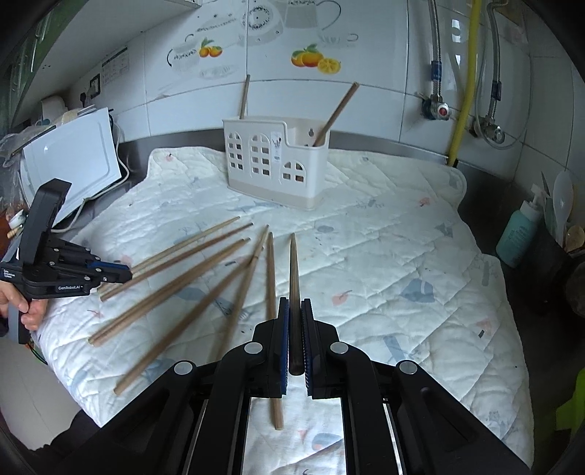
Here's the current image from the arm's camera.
Estimate the distance between the camera and pixel (103, 263). I need it in centimetres. Return JSON. -> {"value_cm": 20.2}
Estimate the distance between the camera and pixel (276, 87). I need it in centimetres. Return JSON. -> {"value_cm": 38.0}
Estimate the distance between the camera and pixel (206, 314). I need it in centimetres. Return JSON. -> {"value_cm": 20.6}
Estimate the distance between the camera and pixel (432, 297). I need it in centimetres. Return JSON. -> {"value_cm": 21.8}
Estimate the distance between the camera and pixel (253, 107). I need it in centimetres. Return JSON. -> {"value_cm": 41.9}
Estimate the distance between the camera and pixel (217, 436). I need it in centimetres. Return JSON. -> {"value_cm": 3.7}
